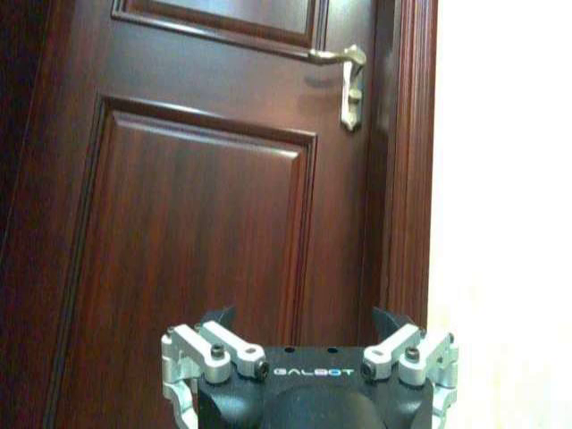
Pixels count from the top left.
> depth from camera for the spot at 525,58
57.9 cm
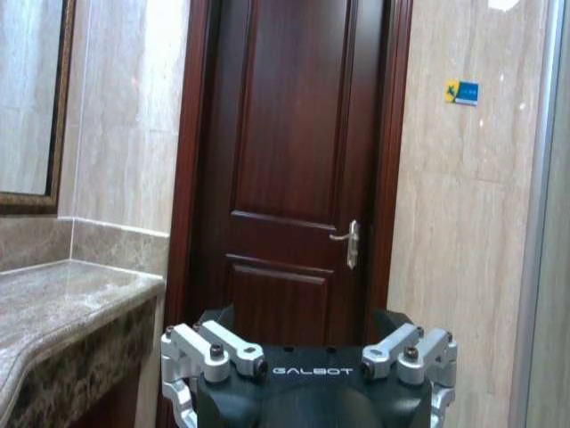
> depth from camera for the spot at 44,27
108.7 cm
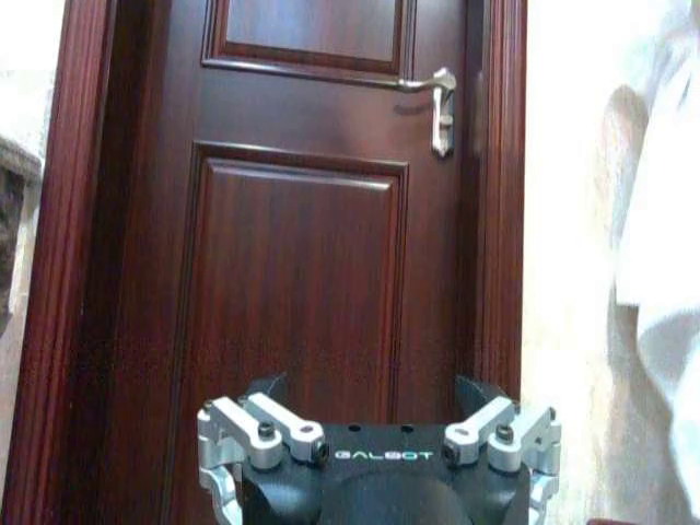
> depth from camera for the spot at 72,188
59.4 cm
